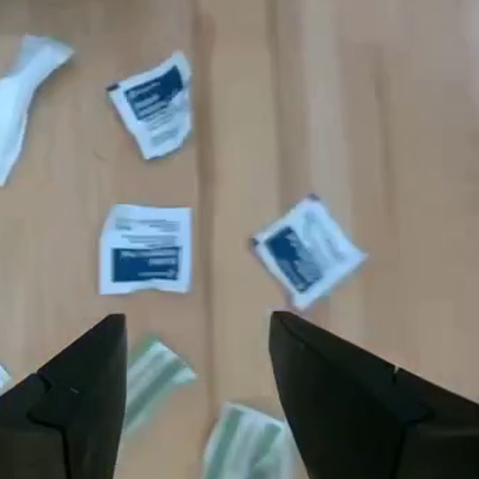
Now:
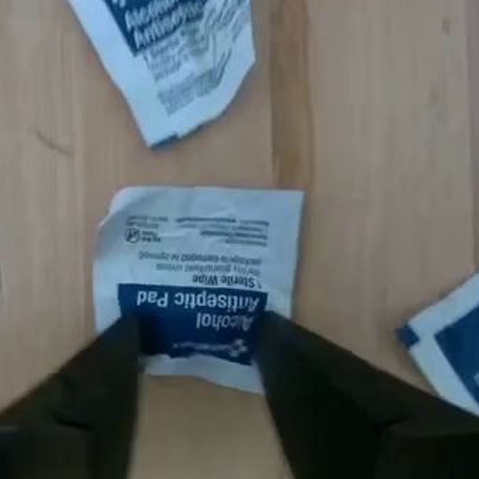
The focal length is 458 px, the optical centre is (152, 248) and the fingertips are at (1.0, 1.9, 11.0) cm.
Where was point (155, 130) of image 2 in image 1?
[148, 153]
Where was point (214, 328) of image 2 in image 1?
[158, 265]
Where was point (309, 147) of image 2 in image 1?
[214, 168]
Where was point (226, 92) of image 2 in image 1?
[177, 143]
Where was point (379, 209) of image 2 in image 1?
[242, 194]
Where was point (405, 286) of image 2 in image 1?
[252, 223]
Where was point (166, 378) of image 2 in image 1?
[138, 291]
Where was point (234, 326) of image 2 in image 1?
[168, 262]
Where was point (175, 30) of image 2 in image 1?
[156, 111]
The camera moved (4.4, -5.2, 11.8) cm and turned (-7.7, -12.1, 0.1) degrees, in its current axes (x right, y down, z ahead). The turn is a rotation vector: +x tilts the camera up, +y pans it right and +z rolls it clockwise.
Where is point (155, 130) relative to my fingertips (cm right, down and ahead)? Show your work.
In image 1: (148, 153)
Lens distortion: small
Without the rotation = (148, 153) rotated by (7.7, 12.1, -0.1) degrees = (248, 83)
Parallax in x = 248 - 155 = 93 px
Pixels from centre = 248 - 152 = 96 px
Depth = (focal length × move right - pixels from centre × move ahead) / parallax = (458 × 4.4 - 96 × 11.8) / 93 = (2015.2 - 1132.8) / 93 = 882.4 / 93 = 9.5 cm
Right of the camera = (x - centre x) × depth / focal length = (155 - 152) × 9.5 / 458 = 0.1 cm
Down from the camera = (y - centre y) × depth / focal length = (130 - 248) × 9.5 / 458 = -2.4 cm
Offset = (right, down, depth) - fingertips = (0.1, -2.4, 9.5) - (1.0, 1.9, 11.0) = (-0.9, -4.3, -1.5) cm
If I closed now, would that point be between the fingertips? no
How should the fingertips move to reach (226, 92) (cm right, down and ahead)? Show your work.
In image 1: (177, 143)
Lens distortion: small
Without the rotation = (177, 143) rotated by (7.7, 12.1, -0.1) degrees = (280, 70)
Parallax in x = 280 - 226 = 54 px
Pixels from centre = 280 - 152 = 128 px
Depth = (focal length × move right - pixels from centre × move ahead) / parallax = (458 × 4.4 - 128 × 11.8) / 54 = (2015.2 - 1510.4) / 54 = 504.8 / 54 = 9.3 cm
Right of the camera = (x - centre x) × depth / focal length = (226 - 152) × 9.3 / 458 = 1.5 cm
Down from the camera = (y - centre y) × depth / focal length = (92 - 248) × 9.3 / 458 = -3.2 cm
Offset = (right, down, depth) - fingertips = (1.5, -3.2, 9.3) - (1.0, 1.9, 11.0) = (0.5, -5.1, -1.7) cm
If I closed now, would that point be between the fingertips? no
